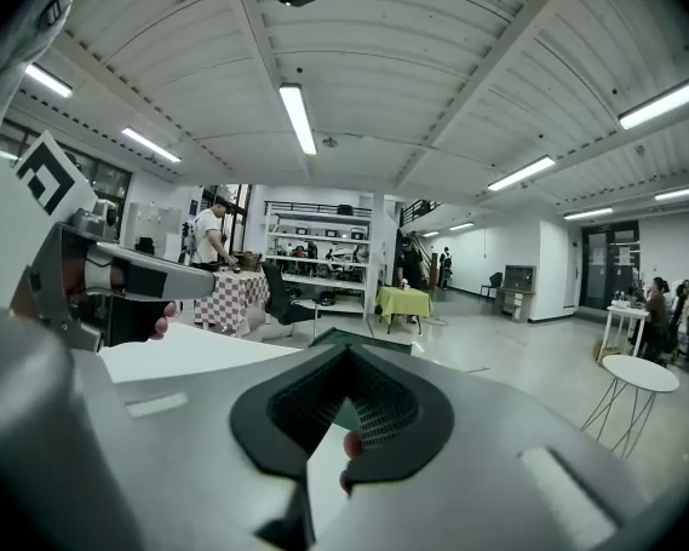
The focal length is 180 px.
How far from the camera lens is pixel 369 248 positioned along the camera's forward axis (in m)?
3.581

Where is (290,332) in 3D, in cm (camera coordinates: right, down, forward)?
(-75.8, 79.9, 247.9)

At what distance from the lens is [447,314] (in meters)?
3.836

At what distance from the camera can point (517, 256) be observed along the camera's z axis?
133.85 inches

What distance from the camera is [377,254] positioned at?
3.610 m

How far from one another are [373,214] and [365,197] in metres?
2.085

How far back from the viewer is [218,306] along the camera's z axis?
189.2 centimetres

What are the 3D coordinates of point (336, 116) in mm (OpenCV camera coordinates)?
(-126, -2005, 1843)

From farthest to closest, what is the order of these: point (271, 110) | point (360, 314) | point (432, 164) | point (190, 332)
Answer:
point (360, 314)
point (432, 164)
point (271, 110)
point (190, 332)

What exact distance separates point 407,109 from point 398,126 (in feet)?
1.072

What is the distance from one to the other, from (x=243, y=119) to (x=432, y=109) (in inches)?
97.11

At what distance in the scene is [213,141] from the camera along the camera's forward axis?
2276mm

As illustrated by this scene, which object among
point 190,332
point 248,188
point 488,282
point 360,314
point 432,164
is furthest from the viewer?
point 248,188

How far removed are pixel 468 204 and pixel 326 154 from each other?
337.4 cm

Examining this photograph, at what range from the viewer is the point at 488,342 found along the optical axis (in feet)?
7.829

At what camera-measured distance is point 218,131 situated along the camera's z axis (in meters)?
2.038

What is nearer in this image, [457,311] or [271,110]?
[271,110]

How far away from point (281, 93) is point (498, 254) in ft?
18.364

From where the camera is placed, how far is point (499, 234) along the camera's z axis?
3892 millimetres

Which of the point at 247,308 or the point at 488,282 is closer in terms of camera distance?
the point at 247,308

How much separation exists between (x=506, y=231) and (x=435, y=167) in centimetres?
284.8

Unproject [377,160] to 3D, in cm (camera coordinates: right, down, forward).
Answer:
(57.0, -202.5, 283.7)

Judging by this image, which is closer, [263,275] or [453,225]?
[263,275]
